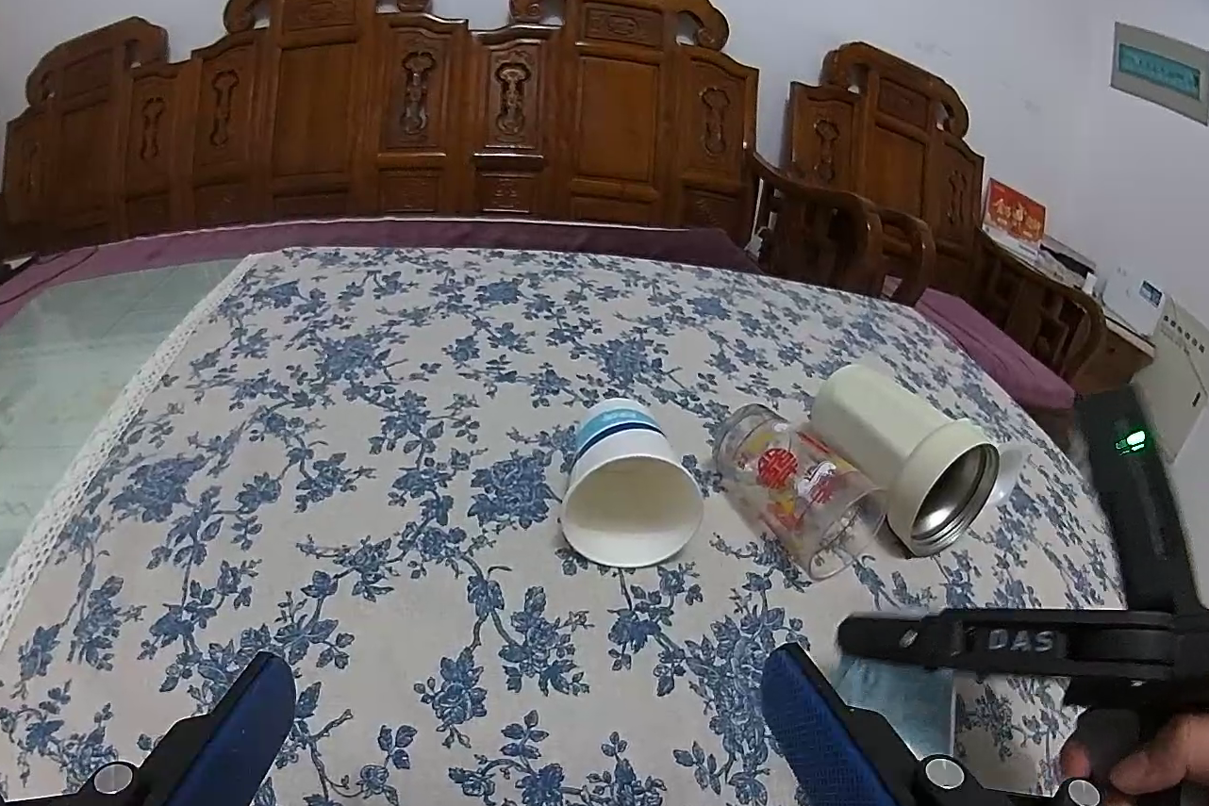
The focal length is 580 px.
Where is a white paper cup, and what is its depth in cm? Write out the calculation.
Pixel: (631, 482)
Edges: (568, 473), (702, 501)
Apparent span = sqrt((702 - 568)^2 + (501 - 473)^2) = 137 px
Physical span: about 6.9 cm
Distance from the camera = focal length * physical span / apparent span = 580 * 6.9 / 137 = 29.2 cm
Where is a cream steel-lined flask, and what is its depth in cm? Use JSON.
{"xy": [904, 458], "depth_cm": 30.7}
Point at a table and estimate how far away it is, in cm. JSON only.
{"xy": [362, 510], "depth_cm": 32.4}
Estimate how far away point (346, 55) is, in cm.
102.1
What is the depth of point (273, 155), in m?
1.116
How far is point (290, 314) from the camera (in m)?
0.517
